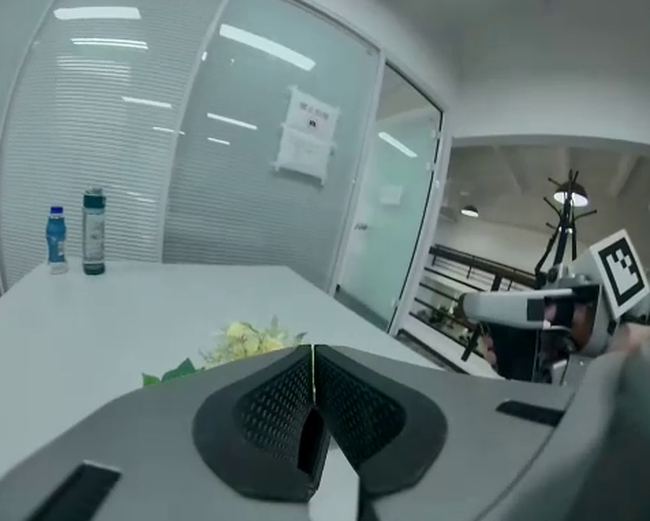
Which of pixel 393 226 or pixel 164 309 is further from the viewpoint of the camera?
pixel 393 226

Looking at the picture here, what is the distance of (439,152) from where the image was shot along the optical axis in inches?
67.46

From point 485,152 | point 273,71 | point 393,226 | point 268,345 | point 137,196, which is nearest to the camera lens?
point 268,345

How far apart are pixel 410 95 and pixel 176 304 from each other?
7.303ft

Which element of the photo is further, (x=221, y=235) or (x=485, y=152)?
(x=485, y=152)

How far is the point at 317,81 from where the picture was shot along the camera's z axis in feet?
3.204

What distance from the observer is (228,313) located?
1.650ft

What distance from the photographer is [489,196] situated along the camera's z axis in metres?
4.224

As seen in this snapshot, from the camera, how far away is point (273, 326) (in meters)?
0.411

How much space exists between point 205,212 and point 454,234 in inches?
230.63

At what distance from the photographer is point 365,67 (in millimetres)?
1087

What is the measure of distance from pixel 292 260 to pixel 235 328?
92.0cm

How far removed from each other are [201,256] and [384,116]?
74.82 inches

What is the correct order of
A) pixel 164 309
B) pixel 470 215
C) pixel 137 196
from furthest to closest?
pixel 470 215
pixel 137 196
pixel 164 309

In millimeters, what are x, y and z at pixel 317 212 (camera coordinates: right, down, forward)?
(-46, -299, 1258)

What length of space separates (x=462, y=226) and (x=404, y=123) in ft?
13.754

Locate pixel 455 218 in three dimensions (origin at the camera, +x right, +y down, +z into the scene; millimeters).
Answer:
(3526, -1083, 4989)

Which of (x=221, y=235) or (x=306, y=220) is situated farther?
(x=306, y=220)

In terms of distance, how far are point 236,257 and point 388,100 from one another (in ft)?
5.851

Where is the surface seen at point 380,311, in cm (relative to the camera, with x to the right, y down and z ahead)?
(60.7, 55.9, 221.7)

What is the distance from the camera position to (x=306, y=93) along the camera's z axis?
972 mm

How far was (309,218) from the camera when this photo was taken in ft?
4.074

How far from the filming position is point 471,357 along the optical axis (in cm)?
152.4
